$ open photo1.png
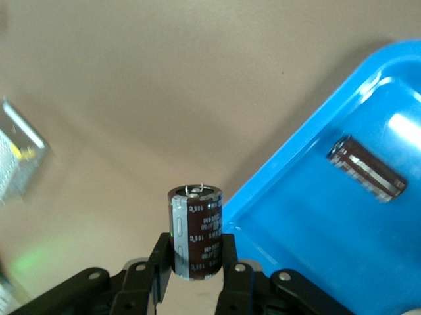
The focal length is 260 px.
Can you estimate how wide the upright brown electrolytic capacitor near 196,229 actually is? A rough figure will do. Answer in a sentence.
For the upright brown electrolytic capacitor near 196,229, the width is 1 inch.

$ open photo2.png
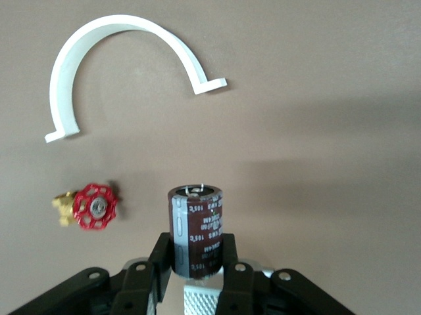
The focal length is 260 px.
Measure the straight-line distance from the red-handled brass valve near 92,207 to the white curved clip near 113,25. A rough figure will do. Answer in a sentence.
The segment joining the red-handled brass valve near 92,207 and the white curved clip near 113,25 has a length of 7 inches.

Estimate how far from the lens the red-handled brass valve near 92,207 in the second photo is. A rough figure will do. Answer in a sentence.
By my estimate, the red-handled brass valve near 92,207 in the second photo is 10 inches from the camera.

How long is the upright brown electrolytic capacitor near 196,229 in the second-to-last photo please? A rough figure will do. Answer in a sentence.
Measured end to end, the upright brown electrolytic capacitor near 196,229 in the second-to-last photo is approximately 2 inches.

